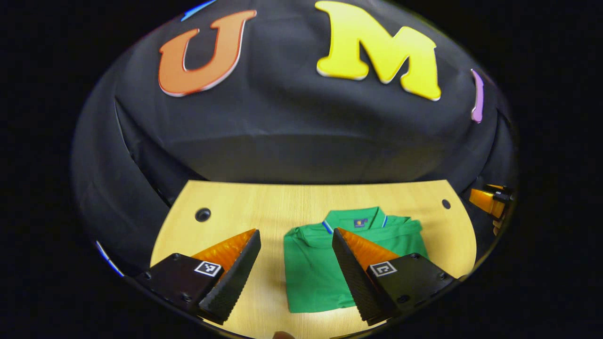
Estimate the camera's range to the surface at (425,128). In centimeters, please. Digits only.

30.2

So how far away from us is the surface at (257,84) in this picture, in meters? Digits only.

0.266

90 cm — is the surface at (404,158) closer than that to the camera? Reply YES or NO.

YES

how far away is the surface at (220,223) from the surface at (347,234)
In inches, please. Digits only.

14.3

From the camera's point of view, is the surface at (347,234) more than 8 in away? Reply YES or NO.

NO

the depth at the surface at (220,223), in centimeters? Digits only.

35.6

